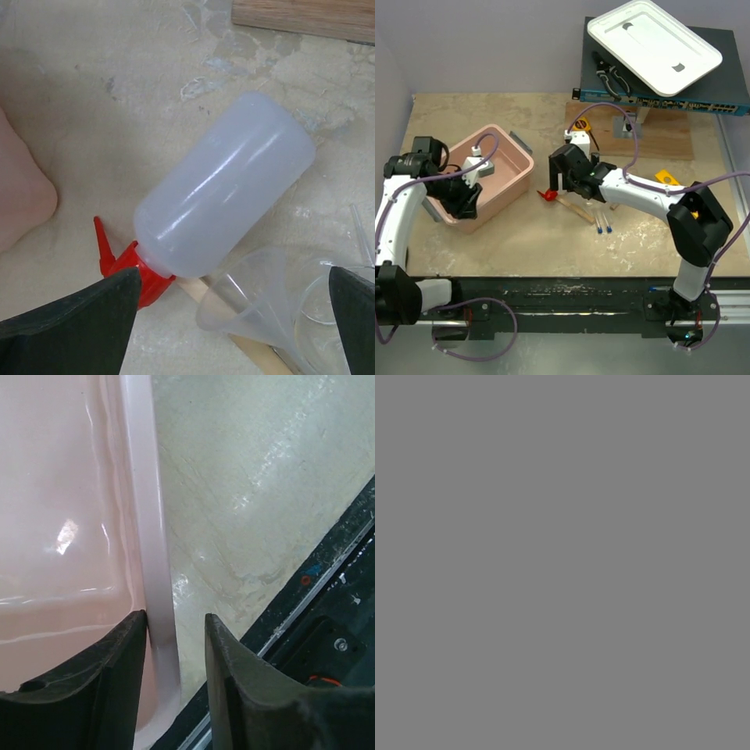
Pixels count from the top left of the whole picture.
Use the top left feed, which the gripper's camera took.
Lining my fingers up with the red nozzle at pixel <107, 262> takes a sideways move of 8.1 centimeters to the left.
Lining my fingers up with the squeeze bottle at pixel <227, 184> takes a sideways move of 0.3 centimeters to the left.
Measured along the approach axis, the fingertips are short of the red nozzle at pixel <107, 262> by 4.6 centimeters.
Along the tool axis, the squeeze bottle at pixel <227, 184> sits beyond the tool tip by 5.2 centimeters.
